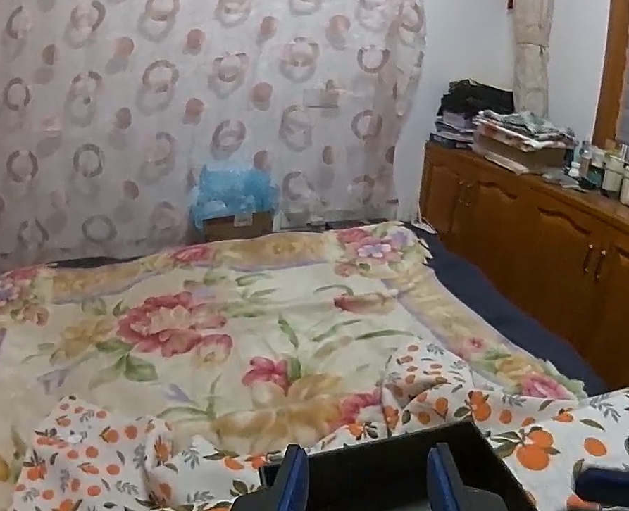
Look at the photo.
**Camera-wise, pixel <428, 184> or pixel <134, 148>, which is closer?
[A] pixel <134, 148>
[B] pixel <428, 184>**
A

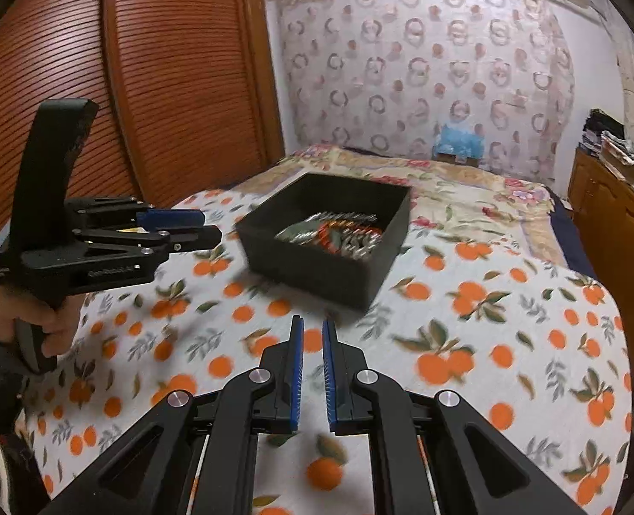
**Camera-wise, pixel <300, 469> or pixel <445, 223>, which is closer?
[A] pixel <300, 469>
[B] pixel <445, 223>**
A

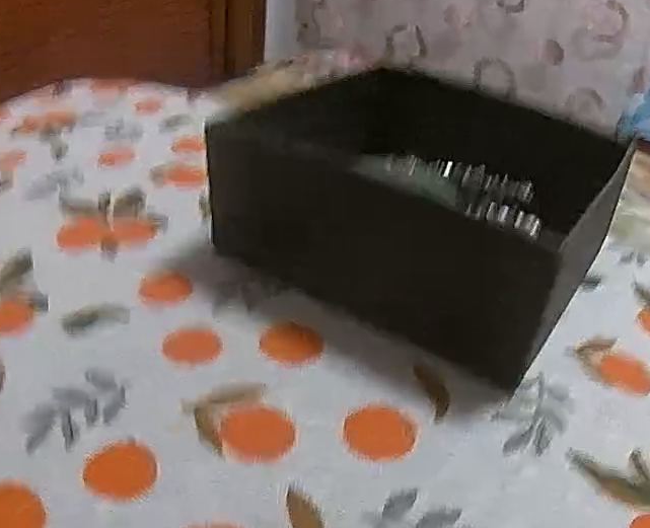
**Camera-wise, pixel <19, 477> or pixel <237, 191>, which is closer?
[A] pixel <237, 191>
[B] pixel <19, 477>**
B

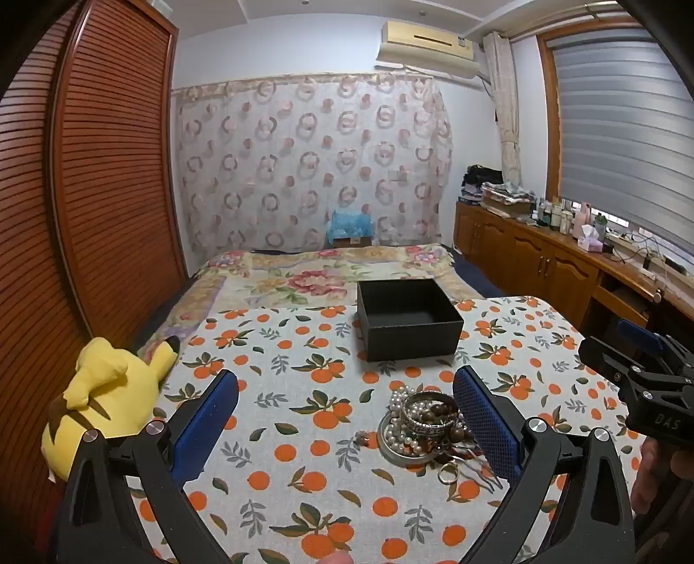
**Camera-wise, pixel <261, 507> or pixel <456, 234>, which is closer?
[A] pixel <261, 507>
[B] pixel <456, 234>**
A

